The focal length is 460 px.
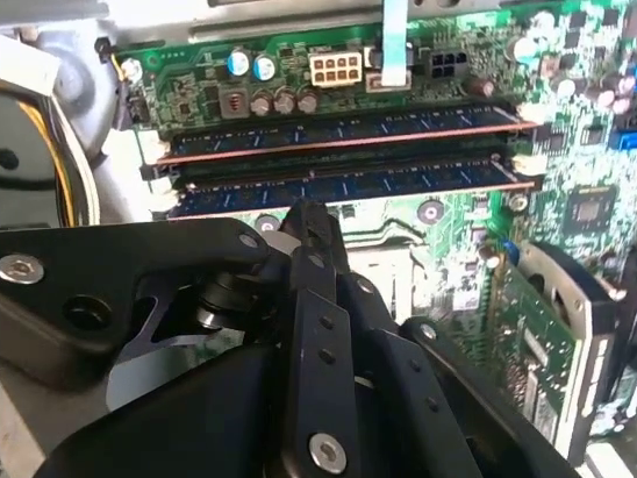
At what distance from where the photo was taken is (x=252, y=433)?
67 mm

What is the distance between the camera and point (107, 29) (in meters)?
0.177

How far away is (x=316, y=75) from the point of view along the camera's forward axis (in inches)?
6.82

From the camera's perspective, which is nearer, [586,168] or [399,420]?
[399,420]

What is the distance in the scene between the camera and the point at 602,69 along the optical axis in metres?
0.185

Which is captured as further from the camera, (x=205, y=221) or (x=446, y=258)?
(x=446, y=258)

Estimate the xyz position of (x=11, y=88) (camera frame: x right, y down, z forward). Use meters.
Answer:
(-0.120, -0.058, 0.173)

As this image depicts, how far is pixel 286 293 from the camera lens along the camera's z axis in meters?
0.100

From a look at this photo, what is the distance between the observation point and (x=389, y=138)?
164 millimetres

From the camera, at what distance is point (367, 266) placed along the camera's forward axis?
0.719 feet

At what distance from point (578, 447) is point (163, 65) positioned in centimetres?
22.4

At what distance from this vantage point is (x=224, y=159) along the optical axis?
0.187m

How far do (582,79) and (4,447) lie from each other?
214 mm

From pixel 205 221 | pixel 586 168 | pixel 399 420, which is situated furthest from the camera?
pixel 586 168

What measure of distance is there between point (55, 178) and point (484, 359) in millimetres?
236

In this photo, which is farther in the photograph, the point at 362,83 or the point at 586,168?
the point at 586,168

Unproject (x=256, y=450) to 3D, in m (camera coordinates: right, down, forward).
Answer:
(-0.009, 0.030, 0.065)

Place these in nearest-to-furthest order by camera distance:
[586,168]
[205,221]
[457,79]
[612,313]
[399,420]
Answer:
[399,420]
[205,221]
[612,313]
[457,79]
[586,168]

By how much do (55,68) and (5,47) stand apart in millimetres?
15

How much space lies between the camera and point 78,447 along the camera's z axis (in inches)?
2.08

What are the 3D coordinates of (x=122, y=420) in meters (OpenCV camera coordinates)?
(-0.026, 0.024, 0.059)

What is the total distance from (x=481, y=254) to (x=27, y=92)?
0.208 metres

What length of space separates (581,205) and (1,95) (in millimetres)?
250
